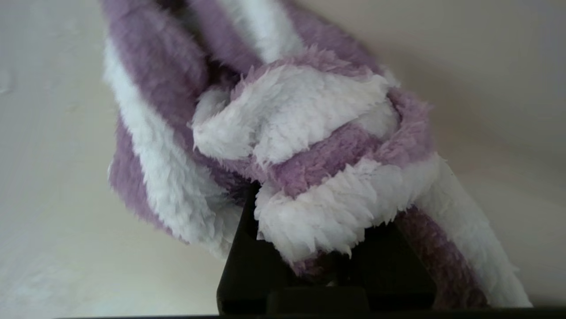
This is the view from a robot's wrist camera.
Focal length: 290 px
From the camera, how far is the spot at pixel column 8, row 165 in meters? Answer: 0.137
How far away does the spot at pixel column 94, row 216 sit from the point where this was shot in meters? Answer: 0.139
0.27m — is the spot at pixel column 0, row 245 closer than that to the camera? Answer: Yes
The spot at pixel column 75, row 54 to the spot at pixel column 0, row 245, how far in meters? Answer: 0.103
